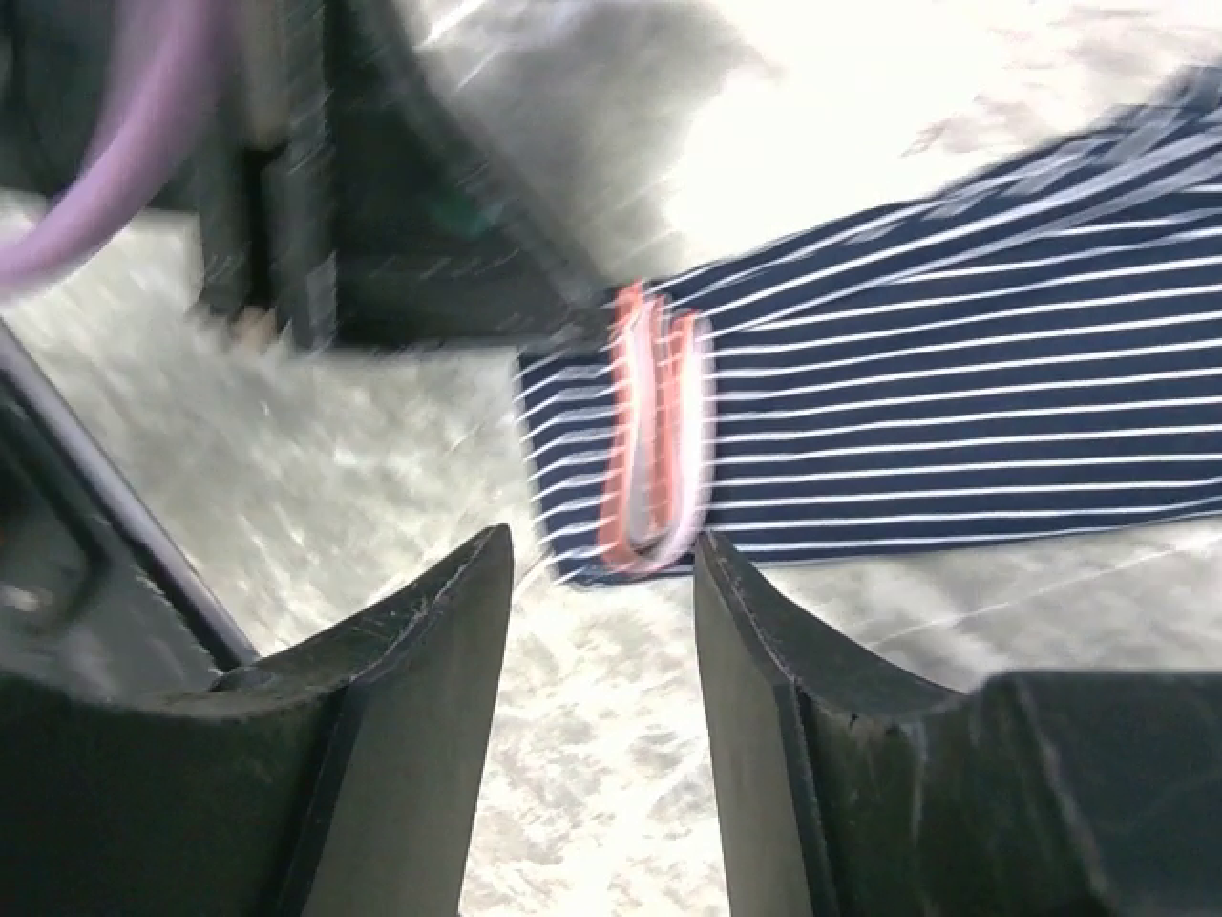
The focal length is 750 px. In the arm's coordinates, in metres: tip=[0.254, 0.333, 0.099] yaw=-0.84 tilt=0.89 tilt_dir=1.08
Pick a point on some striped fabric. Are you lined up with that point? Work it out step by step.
Striped fabric: at (978, 363)
Going straight down, the gripper lands at: (704, 506)
Gap right in the picture ≈ 0.070 m
Gap up in the picture ≈ 0.039 m
Picture right, in the arm's axes = (cos(yaw), sin(yaw)) = (cos(-0.84), sin(-0.84)) = (0.667, -0.745)
Picture up, in the arm's axes = (-sin(yaw), cos(yaw)) = (0.745, 0.667)
Move = gap right × picture right + gap up × picture up = 0.070 × (0.667, -0.745) + 0.039 × (0.745, 0.667) = (0.076, -0.026) m
Goal = tip + move = (0.254, 0.333) + (0.076, -0.026) = (0.330, 0.307) m
Distance to move = √(0.076² + (-0.026)²) = 0.080 m
Lined up (within 0.02 m)? 0.080 ≥ 0.02, so no
